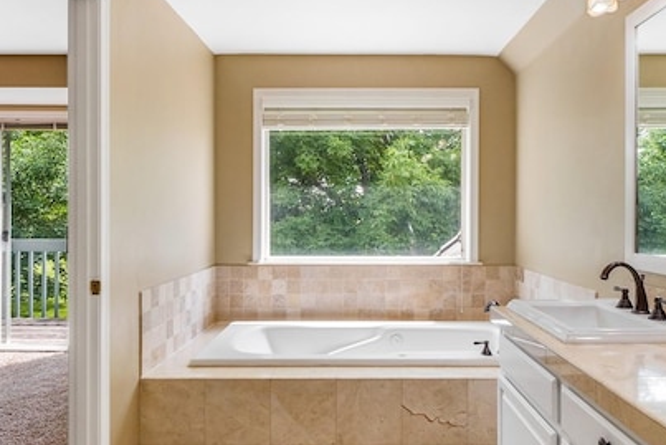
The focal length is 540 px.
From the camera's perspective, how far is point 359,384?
2591mm

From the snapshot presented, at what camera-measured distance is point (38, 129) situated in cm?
472

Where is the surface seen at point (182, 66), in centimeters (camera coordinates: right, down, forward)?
(-88, -91, 320)

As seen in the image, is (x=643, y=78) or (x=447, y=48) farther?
(x=447, y=48)

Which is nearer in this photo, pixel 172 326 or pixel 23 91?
pixel 172 326

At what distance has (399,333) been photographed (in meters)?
3.51

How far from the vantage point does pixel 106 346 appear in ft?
7.41

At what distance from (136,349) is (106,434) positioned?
1.32 ft

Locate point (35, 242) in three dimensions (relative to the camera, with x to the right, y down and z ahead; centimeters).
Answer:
(-274, 18, 514)

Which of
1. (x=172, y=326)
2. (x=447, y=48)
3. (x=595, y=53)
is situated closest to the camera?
(x=595, y=53)

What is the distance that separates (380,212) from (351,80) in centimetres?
97

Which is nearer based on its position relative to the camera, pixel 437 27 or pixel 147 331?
pixel 147 331

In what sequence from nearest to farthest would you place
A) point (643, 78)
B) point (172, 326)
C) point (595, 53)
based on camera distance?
point (643, 78)
point (595, 53)
point (172, 326)

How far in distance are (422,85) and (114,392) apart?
275cm

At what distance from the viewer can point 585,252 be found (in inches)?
104

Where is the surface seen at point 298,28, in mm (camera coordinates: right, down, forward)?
(-208, -1178, 3299)

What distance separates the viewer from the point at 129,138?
2.47 metres

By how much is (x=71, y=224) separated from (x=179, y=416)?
3.49 feet

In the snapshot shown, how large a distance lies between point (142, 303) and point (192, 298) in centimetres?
74

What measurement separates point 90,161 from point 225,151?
178 cm

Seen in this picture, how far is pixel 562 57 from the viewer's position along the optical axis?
2900 millimetres

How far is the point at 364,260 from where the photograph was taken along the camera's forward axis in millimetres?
3913

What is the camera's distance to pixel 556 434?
1548 millimetres
